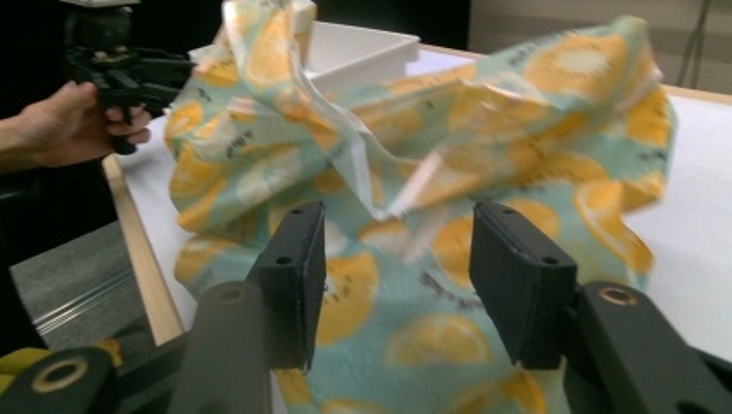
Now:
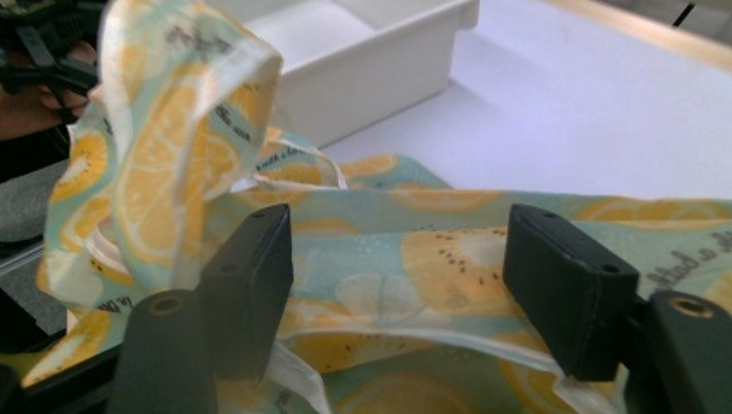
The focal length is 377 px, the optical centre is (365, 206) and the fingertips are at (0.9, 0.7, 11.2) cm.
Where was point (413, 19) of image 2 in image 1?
[378, 51]
